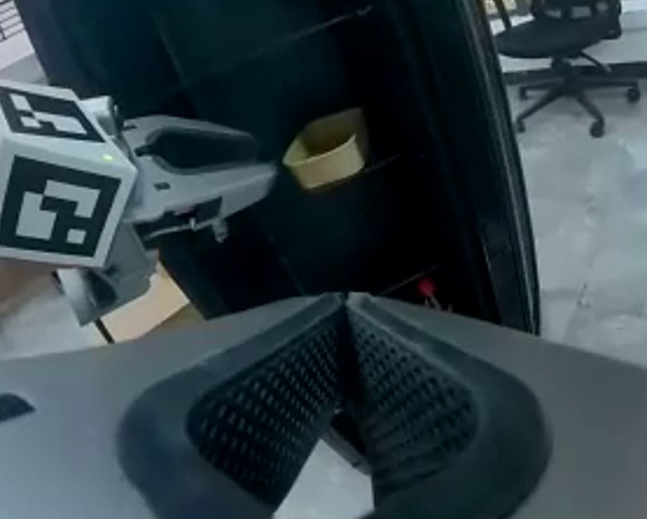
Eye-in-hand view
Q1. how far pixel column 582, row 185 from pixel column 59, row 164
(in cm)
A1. ~144.8 centimetres

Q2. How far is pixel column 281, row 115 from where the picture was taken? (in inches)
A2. ~22.7 inches

